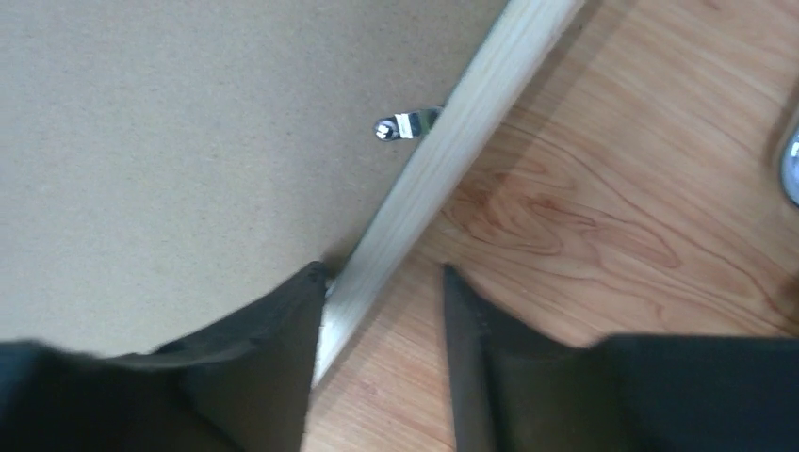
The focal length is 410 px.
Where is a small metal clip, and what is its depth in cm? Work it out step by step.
Location: (406, 126)
Opposite edges: (374, 132), (435, 120)
Size in the image = √((435 - 374)² + (132 - 120)²) = 62 px
Actual size ≈ 2.0 cm
Depth = focal length × actual size / size in the image = 410 × 2.0 / 62 = 13.2 cm
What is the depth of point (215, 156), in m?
0.14
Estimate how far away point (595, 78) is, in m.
0.12
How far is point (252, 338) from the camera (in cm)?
7.9
